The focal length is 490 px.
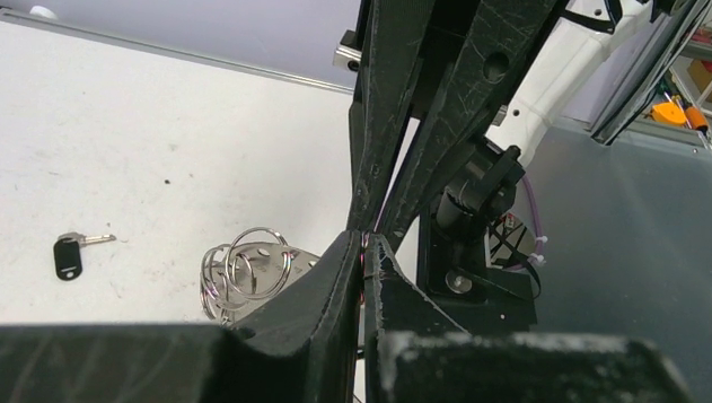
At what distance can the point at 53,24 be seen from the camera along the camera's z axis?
771 mm

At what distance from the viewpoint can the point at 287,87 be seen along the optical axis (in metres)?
0.74

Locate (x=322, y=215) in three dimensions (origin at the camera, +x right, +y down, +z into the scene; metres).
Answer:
(-0.039, 0.016, 0.588)

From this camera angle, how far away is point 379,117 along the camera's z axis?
0.531 ft

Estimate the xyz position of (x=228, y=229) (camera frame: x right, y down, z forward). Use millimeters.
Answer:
(-141, 31, 555)

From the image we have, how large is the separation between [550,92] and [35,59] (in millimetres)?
683

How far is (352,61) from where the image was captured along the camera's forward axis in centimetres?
21.3

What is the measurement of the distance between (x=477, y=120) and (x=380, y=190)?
0.04 meters

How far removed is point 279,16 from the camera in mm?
748

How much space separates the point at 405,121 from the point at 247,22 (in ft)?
2.22

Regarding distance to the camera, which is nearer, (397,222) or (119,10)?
(397,222)

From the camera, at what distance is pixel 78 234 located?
20.49 inches

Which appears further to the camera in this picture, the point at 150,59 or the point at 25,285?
the point at 150,59

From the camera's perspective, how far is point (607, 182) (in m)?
0.71

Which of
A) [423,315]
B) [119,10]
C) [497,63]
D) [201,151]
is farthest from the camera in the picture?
[119,10]

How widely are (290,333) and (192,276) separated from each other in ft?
1.53

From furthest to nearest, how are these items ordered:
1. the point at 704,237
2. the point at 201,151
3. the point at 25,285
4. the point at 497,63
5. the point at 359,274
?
the point at 704,237 → the point at 201,151 → the point at 25,285 → the point at 497,63 → the point at 359,274

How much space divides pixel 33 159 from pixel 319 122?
0.35m

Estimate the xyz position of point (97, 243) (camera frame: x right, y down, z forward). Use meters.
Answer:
(-0.266, 0.043, 0.518)

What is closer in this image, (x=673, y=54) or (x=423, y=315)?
(x=423, y=315)

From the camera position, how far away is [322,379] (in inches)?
2.79

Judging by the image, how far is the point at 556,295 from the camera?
56.3cm

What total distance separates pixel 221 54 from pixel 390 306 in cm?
80.1
